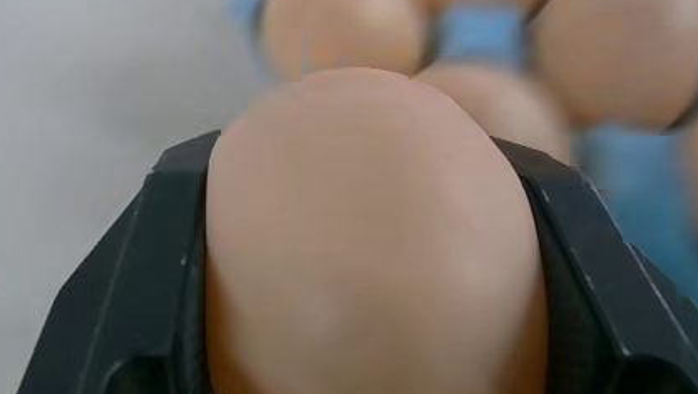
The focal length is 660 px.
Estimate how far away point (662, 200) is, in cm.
12.8
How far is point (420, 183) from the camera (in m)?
0.07
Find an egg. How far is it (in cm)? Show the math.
Pixel: (377, 302)
Endpoints: (208, 290), (543, 290)
Size in pixels = 543 - 208 = 335 px
Real size ≈ 3.4 cm
Distance = focal length · real size / size in pixels = 660 · 3.4 / 335 = 6.7 cm
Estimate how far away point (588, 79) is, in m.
0.14
